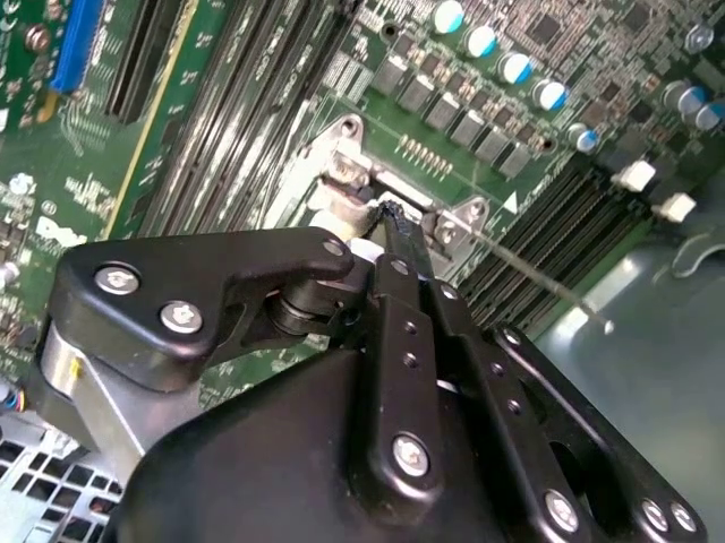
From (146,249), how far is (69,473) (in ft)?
0.824

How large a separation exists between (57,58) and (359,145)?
0.096 meters

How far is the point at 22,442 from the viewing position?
25.5cm

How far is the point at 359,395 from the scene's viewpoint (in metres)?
0.080

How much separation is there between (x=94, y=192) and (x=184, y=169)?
40mm

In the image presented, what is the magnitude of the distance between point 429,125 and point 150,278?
10.6 centimetres

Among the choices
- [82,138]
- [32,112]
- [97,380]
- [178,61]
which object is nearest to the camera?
[97,380]

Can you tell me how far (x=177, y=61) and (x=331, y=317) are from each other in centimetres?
7.8

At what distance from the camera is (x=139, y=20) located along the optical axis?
0.429ft

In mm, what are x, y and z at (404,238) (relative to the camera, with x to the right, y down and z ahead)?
(15, -10, 151)

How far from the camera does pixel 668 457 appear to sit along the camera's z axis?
13.3 cm

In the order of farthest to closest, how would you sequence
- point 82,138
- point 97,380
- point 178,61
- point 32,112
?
1. point 82,138
2. point 32,112
3. point 178,61
4. point 97,380

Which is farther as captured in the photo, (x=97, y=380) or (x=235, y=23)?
(x=235, y=23)

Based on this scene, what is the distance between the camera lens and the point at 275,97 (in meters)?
0.149

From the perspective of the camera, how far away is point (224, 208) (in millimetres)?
169

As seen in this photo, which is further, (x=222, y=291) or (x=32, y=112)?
(x=32, y=112)

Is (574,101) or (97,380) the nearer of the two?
(97,380)

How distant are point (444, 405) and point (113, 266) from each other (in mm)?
67

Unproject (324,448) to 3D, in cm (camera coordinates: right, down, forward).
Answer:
(-0.6, 2.8, 6.8)

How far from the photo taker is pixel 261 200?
0.168 meters

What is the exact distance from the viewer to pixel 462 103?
149 millimetres

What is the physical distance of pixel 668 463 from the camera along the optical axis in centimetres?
13.2

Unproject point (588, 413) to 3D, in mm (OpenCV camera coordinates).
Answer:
(54, 35, 106)
